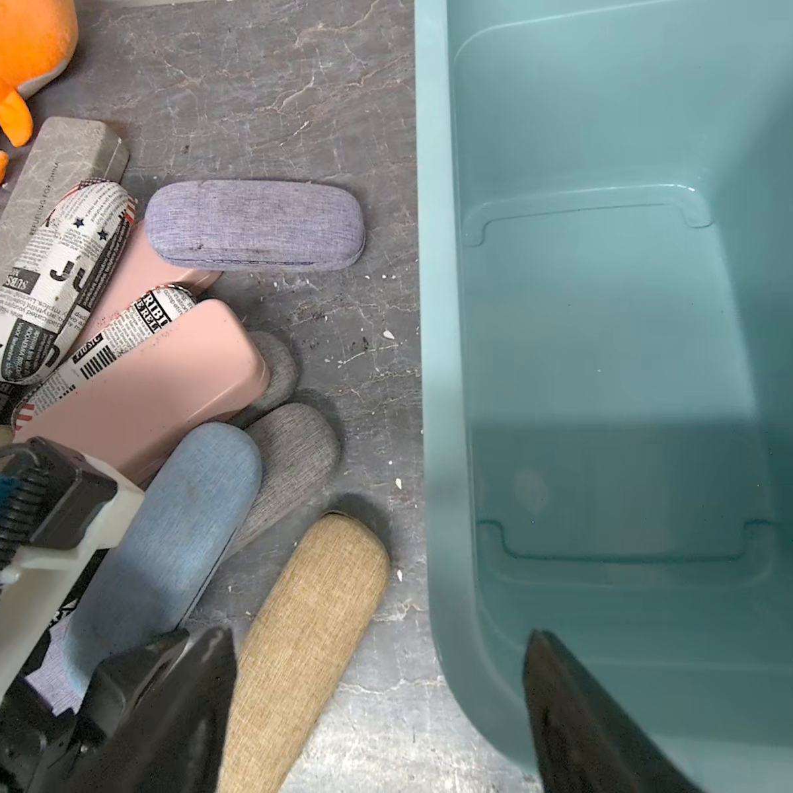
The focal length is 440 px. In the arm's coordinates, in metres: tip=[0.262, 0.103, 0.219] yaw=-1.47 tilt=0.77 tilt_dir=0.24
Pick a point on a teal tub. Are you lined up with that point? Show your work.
Teal tub: pixel (732, 196)
Where the gripper would land if lowered straight down: (429, 579)
Gap right in the picture ≈ 0.201 m
Gap up in the picture ≈ 0.223 m
Picture right, in the arm's axes = (cos(yaw), sin(yaw)) = (cos(-1.47), sin(-1.47)) = (0.101, -0.995)
Picture up, in the arm's axes = (-sin(yaw), cos(yaw)) = (0.995, 0.101)
Move = gap right * picture right + gap up * picture up = 0.201 * (0.101, -0.995) + 0.223 * (0.995, 0.101) = (0.242, -0.177) m
Goal = tip + move = (0.262, 0.103) + (0.242, -0.177) = (0.504, -0.074) m
Length of the move = sqrt(0.242^2 + (-0.177)^2) = 0.300 m
Lined up (within 0.02 m)? 0.300 >= 0.02, so no
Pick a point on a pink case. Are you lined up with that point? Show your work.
Pink case: pixel (194, 373)
Where the gripper would land if lowered straight down: (429, 579)
Gap right in the picture ≈ -0.145 m
Gap up in the picture ≈ 0.116 m
Picture right, in the arm's axes = (cos(yaw), sin(yaw)) = (cos(-1.47), sin(-1.47)) = (0.101, -0.995)
Picture up, in the arm's axes = (-sin(yaw), cos(yaw)) = (0.995, 0.101)
Move = gap right * picture right + gap up * picture up = -0.145 * (0.101, -0.995) + 0.116 * (0.995, 0.101) = (0.101, 0.156) m
Goal = tip + move = (0.262, 0.103) + (0.101, 0.156) = (0.363, 0.259) m
Length of the move = sqrt(0.101^2 + 0.156^2) = 0.186 m
Lined up (within 0.02 m)? 0.186 >= 0.02, so no
